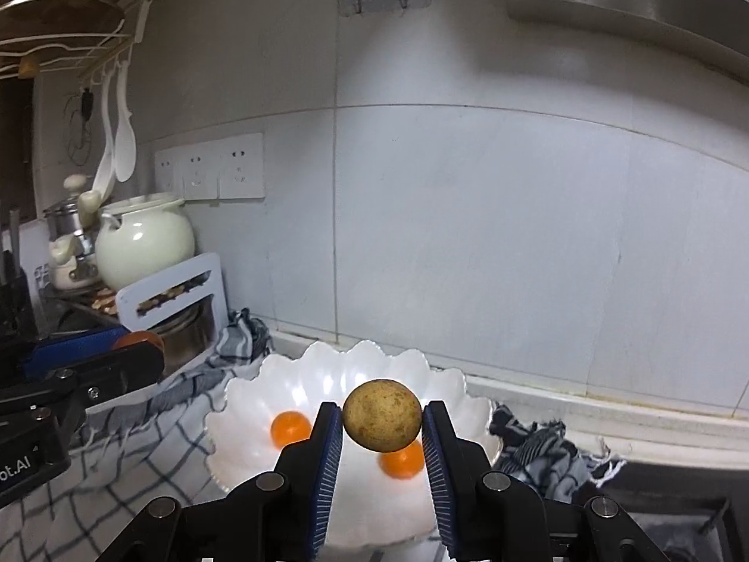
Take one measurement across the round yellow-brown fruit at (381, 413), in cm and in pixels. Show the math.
Actual size ≈ 2.5 cm
Edge pixels: (381, 379), (381, 452)
Apparent size = 452 - 379 = 73 px
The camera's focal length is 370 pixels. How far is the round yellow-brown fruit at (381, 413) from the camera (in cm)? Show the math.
Depth = focal length * actual size / apparent size = 370 * 2.5 / 73 = 12.7 cm
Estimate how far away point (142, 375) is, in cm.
12.4
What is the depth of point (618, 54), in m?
0.243
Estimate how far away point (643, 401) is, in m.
0.373
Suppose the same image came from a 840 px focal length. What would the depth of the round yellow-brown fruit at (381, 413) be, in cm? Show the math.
Depth = focal length * actual size / apparent size = 840 * 2.5 / 73 = 28.8 cm
